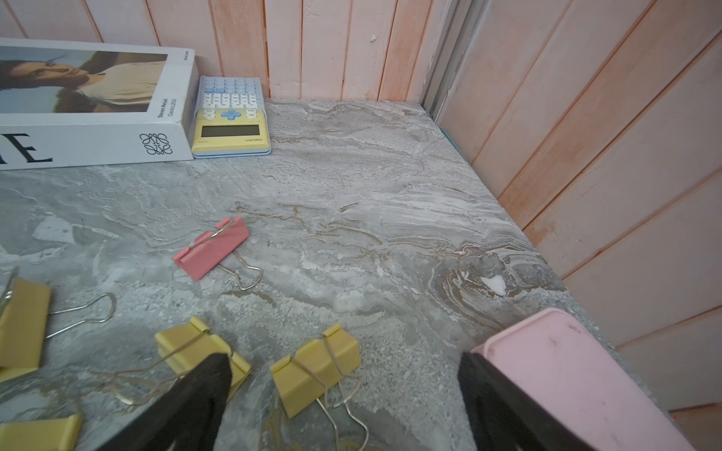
How far is the calculator at pixel (230, 117) from where the picture was taken in centimeters? Just the number. Answer: 29.9
I wonder if the point at (370, 398) is further away from the camera than the pink clip at pixel (213, 252). Yes or no? Answer: No
Out of the yellow clip at pixel (316, 367) and the point at (238, 131), which one is the farther away? Answer: point at (238, 131)
What distance separates the pink case at pixel (566, 375) from the camera in centimeters? Just the number. Answer: 15.3
Give me the range from the camera to the point at (419, 226). I need it in centimeters. Just the number. Answer: 25.7
Estimate depth: the point at (223, 399). I need it in centimeters. Just the number. Answer: 9.0
